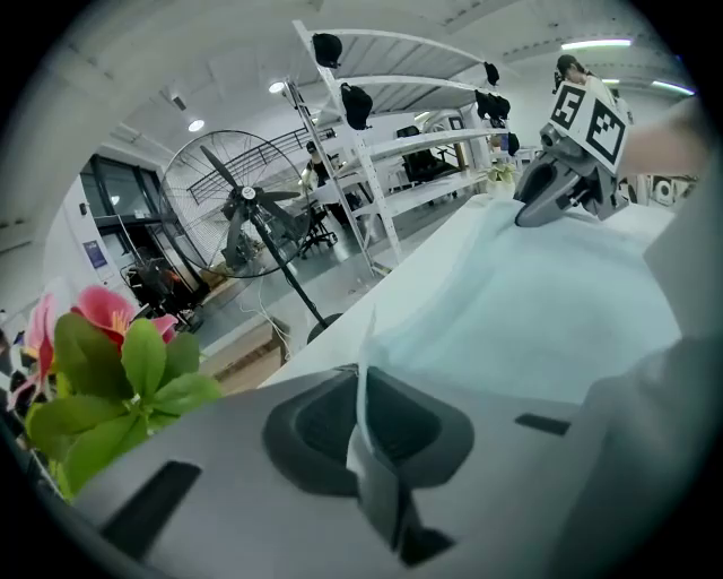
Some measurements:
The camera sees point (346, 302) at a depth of 153.8 cm.
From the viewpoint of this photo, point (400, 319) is 15.4 cm away.
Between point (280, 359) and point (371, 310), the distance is 123.8 cm.
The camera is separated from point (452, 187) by 108.1 cm.
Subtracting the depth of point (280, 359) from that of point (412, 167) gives 90.1 cm.
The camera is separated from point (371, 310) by 17.8 cm.
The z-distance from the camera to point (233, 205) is 65.1 cm.
